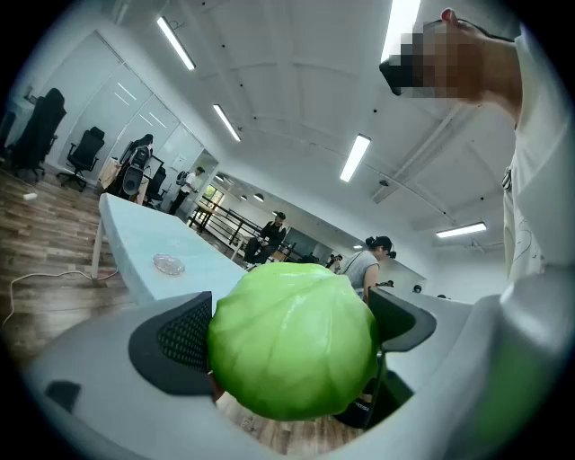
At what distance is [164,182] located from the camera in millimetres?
2882

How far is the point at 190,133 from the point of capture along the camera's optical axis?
2.867 meters

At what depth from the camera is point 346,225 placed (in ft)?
11.754

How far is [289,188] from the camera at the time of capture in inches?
157.07

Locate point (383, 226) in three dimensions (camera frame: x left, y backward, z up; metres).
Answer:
(-2.644, -3.370, -0.001)

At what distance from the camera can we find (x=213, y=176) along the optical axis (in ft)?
14.479

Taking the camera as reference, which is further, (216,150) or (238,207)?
(238,207)

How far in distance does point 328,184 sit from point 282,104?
2422 millimetres

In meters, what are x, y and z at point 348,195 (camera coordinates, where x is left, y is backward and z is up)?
(-1.694, -3.658, 0.903)

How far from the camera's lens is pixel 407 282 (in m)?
3.557

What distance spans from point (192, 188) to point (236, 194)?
7.370 feet

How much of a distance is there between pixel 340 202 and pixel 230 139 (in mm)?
4376

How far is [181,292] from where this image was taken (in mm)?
421

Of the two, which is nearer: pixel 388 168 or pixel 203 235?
pixel 388 168

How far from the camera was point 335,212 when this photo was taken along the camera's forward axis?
12.057ft

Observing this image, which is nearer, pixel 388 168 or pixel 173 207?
pixel 388 168

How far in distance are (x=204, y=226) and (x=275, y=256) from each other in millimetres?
2668

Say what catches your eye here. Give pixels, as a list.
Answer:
- cabbage (294,346)
